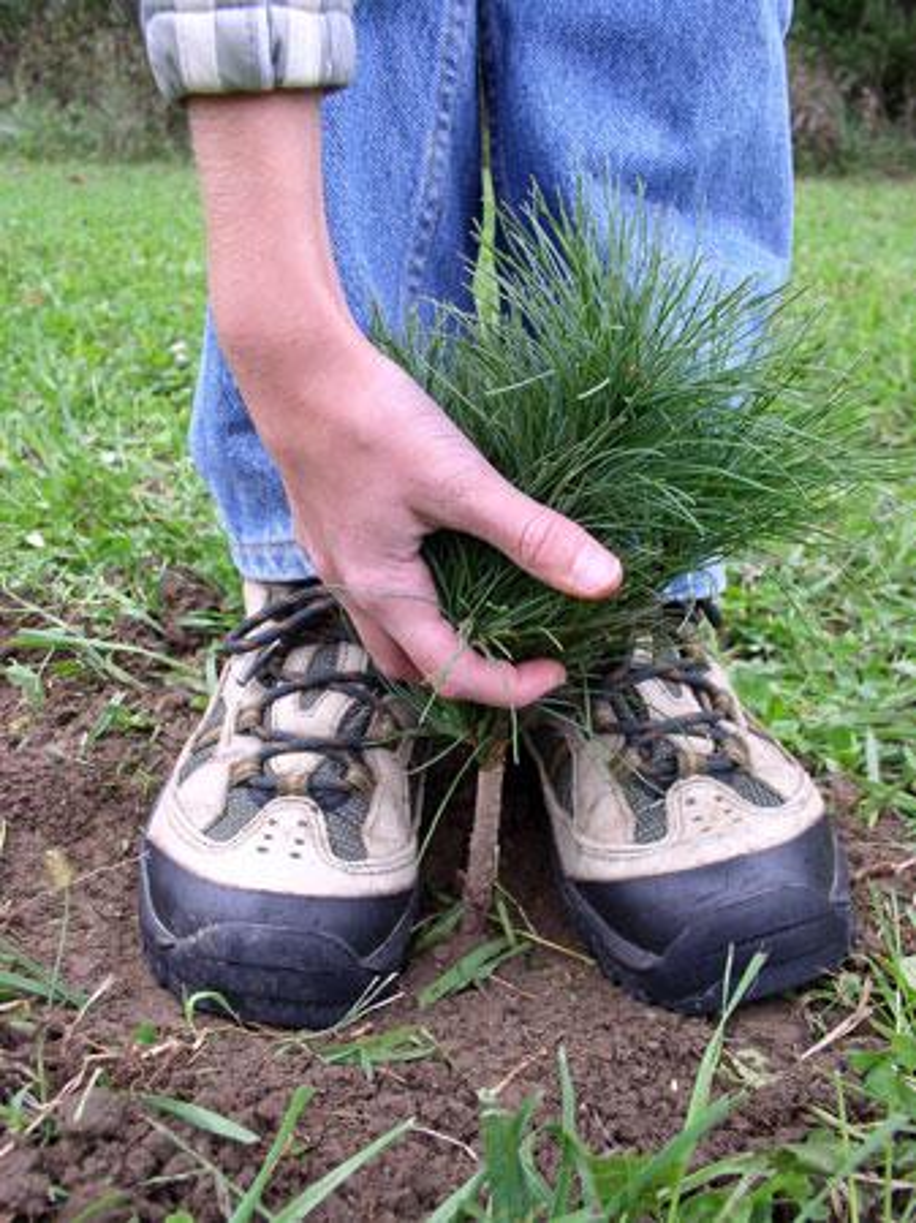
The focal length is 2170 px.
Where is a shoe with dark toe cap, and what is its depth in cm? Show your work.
Location: (284, 824)
Edges: (267, 1020), (311, 585)
Apparent size = sqrt((311 - 267)^2 + (1020 - 585)^2) = 437 px
Actual size ≈ 17.4 cm
Depth = focal length * actual size / apparent size = 2170 * 17.4 / 437 = 86.4 cm
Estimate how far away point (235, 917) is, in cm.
83.6
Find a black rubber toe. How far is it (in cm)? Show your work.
Location: (721, 922)
Edges: (588, 944), (849, 900)
Apparent size = sqrt((849 - 588)^2 + (944 - 900)^2) = 265 px
Actual size ≈ 10.3 cm
Depth = focal length * actual size / apparent size = 2170 * 10.3 / 265 = 84.3 cm
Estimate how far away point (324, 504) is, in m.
0.772
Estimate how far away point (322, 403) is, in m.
0.751
